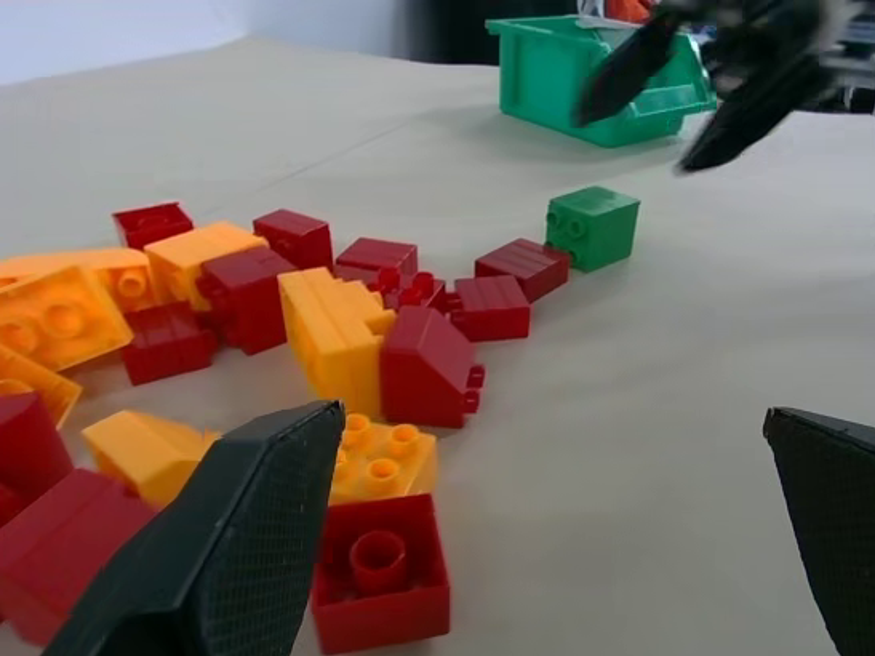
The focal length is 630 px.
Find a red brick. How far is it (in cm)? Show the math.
Pixel: (379, 570)
Endpoints: (363, 503), (388, 643)
Apparent size = √((388 - 363)² + (643 - 503)²) = 142 px
Actual size ≈ 3.1 cm
Distance = focal length × actual size / apparent size = 630 × 3.1 / 142 = 13.8 cm
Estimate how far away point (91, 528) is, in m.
0.143
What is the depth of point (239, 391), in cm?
22.8
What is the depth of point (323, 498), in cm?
9.2
